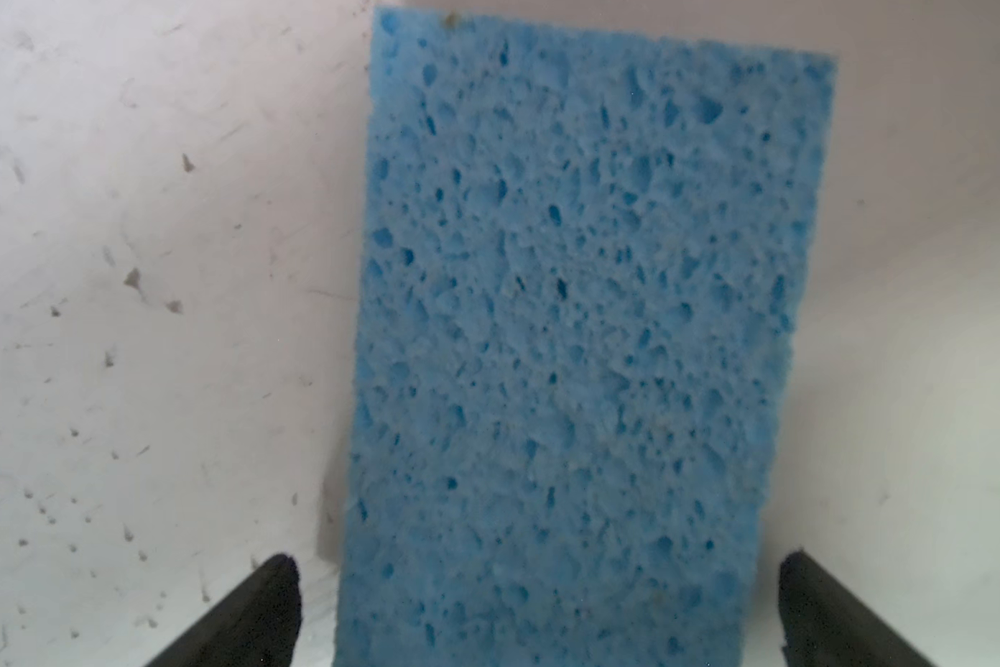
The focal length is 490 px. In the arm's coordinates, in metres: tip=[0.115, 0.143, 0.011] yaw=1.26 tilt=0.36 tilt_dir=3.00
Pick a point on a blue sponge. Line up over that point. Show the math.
Blue sponge: at (570, 361)
Where the gripper would land: (542, 580)
Error right in the image ~ 0.005 m
Error up in the image ~ 0.043 m
Image right, in the arm's axes = (cos(yaw), sin(yaw)) = (cos(1.26), sin(1.26)) = (0.306, 0.952)
Image up, in the arm's axes = (-sin(yaw), cos(yaw)) = (-0.952, 0.306)
Move = error right * image right + error up * image up = 0.005 * (0.306, 0.952) + 0.043 * (-0.952, 0.306) = (-0.039, 0.018) m
Goal = tip + move = (0.115, 0.143) + (-0.039, 0.018) = (0.076, 0.161) m
Distance to move = sqrt((-0.039)**2 + 0.018**2) = 0.043 m
Lined up already (within 0.02 m)? 0.043 >= 0.02, so no
